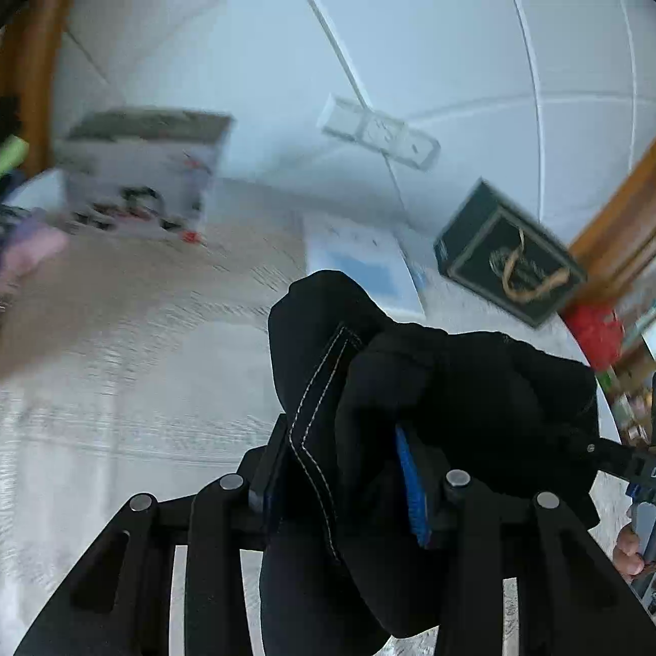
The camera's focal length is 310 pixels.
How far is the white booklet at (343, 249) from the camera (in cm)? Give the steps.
True span ≈ 18.8 cm
Edge pixels: (303, 228), (416, 288)
Span in the image = √((416 - 303)² + (288 - 228)²) = 128 px
Depth = focal length × true span / span in the image = 310 × 18.8 / 128 = 45.5 cm
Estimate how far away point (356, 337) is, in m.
0.123
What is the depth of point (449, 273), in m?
0.532
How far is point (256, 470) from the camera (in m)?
0.082
